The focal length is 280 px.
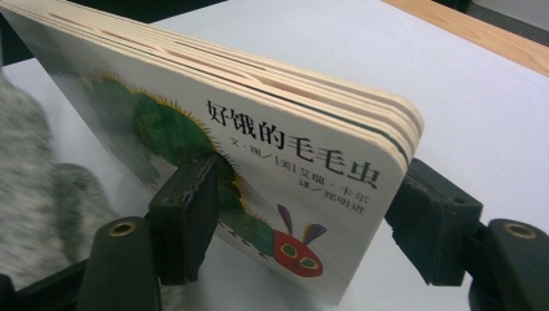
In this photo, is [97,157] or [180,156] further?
[97,157]

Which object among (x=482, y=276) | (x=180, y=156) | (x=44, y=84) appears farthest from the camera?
(x=44, y=84)

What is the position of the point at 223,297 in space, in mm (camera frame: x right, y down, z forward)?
(-28, 80, 157)

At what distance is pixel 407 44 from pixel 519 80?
0.358 feet

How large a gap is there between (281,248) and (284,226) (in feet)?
0.093

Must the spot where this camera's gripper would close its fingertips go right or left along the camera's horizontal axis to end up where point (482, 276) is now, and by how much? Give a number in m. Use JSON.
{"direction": "right", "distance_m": 0.038}

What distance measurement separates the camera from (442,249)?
0.224 feet

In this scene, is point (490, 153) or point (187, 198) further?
point (490, 153)

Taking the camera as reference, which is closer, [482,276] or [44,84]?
[482,276]

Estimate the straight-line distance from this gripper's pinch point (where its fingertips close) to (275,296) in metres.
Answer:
0.084

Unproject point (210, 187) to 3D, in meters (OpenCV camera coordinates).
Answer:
(-0.019, 0.009, 0.082)

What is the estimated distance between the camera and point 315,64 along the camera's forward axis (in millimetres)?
298

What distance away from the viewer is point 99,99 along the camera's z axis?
12.4 cm

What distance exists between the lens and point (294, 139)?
2.51 inches

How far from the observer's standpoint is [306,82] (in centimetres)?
6.5

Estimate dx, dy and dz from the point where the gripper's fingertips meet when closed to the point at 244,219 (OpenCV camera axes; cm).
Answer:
(-2.2, 2.2, 1.0)

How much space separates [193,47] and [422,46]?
309mm

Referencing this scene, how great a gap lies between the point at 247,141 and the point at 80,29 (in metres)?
0.067

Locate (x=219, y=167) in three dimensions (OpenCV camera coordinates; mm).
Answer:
(-18, 4, 92)

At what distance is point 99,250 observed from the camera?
0.058 m

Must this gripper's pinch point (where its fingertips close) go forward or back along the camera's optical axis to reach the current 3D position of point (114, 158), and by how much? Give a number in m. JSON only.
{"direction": "forward", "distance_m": 0.090}

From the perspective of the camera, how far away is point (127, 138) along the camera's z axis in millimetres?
149

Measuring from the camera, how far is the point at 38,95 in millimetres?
298

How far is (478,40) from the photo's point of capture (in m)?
0.338

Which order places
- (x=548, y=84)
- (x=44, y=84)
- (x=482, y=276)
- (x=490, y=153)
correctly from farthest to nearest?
(x=44, y=84)
(x=548, y=84)
(x=490, y=153)
(x=482, y=276)

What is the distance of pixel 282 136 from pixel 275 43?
296 millimetres

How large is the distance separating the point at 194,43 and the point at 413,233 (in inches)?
3.17
